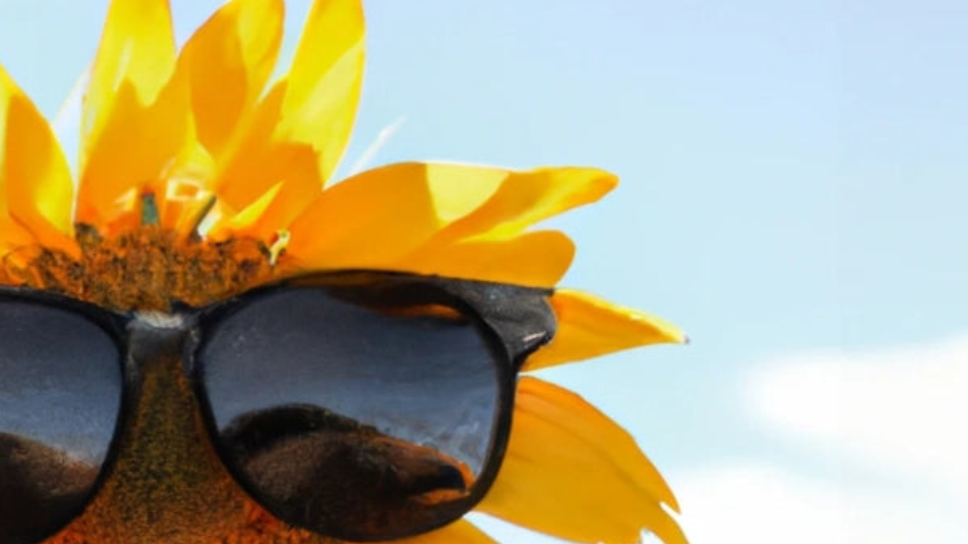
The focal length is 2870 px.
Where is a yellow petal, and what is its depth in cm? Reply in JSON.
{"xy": [432, 220], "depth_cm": 54.6}
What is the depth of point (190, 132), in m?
0.532
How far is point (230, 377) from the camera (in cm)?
52.8
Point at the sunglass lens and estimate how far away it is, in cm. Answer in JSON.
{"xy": [352, 410], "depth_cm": 53.8}
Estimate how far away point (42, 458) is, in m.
0.524
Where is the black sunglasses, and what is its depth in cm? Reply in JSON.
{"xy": [251, 366], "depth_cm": 52.8}
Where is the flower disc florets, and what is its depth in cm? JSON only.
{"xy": [159, 503], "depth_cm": 54.6}
